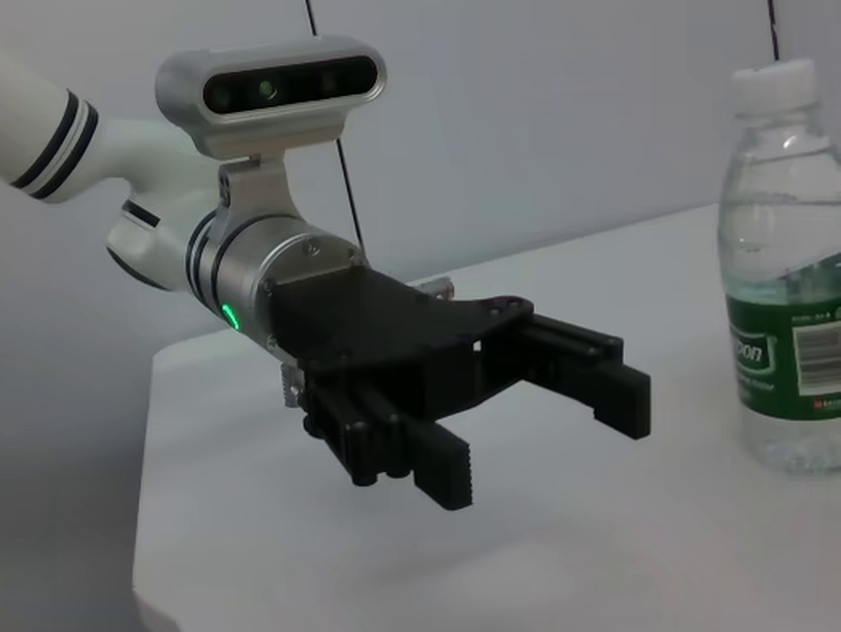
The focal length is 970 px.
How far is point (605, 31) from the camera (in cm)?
85.3
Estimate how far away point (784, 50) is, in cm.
86.3
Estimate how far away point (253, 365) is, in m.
0.726
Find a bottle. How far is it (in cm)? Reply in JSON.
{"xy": [784, 303], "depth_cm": 41.2}
